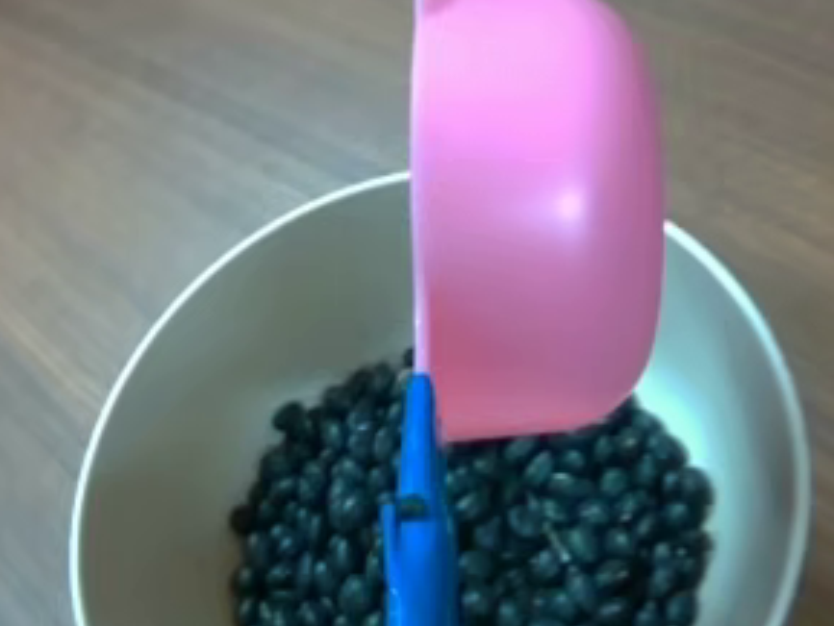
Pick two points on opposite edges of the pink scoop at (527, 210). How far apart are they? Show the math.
True size ≈ 3.6 cm
Endpoints: (414, 210), (662, 210)
Size in pixels = 662 - 414 = 248 px
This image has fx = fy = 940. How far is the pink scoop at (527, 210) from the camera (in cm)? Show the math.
Depth = focal length · true size / size in pixels = 940 · 3.6 / 248 = 13.6 cm
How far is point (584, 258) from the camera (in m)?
0.13
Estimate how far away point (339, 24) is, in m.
0.44
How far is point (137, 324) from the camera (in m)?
0.39
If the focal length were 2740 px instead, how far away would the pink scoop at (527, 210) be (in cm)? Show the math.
Depth = focal length · true size / size in pixels = 2740 · 3.6 / 248 = 39.8 cm
